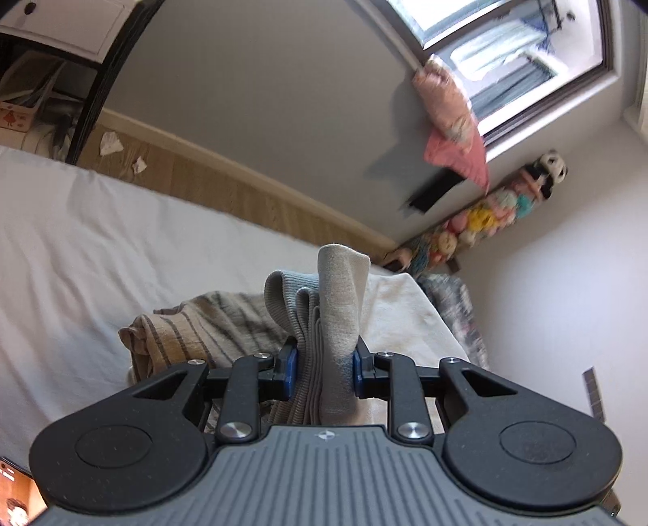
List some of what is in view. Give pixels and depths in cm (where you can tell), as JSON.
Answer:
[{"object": "brown-striped garment", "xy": [194, 327], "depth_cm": 16.7}, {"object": "pink cloth", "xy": [453, 125], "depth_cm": 108.2}, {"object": "beige-grey garment", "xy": [338, 319], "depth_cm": 12.7}, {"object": "white bed", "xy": [81, 242], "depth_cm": 24.7}, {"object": "window", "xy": [518, 52]}]

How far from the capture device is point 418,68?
0.943 m

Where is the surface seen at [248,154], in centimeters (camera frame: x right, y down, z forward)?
(-32.6, -49.9, 119.9)

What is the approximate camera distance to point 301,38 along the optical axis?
2.529 ft

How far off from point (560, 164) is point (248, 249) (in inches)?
83.21

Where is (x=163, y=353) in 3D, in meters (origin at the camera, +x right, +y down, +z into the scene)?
(-0.087, 0.044, 0.143)

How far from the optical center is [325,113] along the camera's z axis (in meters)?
1.085

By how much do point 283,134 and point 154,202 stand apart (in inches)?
35.97

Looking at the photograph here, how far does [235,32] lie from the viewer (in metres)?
0.692

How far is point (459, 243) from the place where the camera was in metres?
1.982

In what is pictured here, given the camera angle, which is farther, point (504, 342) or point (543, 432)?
point (504, 342)

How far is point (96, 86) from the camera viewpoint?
1.248 ft

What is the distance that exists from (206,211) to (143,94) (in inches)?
30.84

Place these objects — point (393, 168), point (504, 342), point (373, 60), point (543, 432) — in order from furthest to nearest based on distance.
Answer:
point (504, 342), point (393, 168), point (373, 60), point (543, 432)

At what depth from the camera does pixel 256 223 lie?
1.272m

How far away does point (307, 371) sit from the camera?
126 millimetres

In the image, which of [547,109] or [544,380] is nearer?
[547,109]

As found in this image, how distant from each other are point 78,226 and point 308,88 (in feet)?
3.184
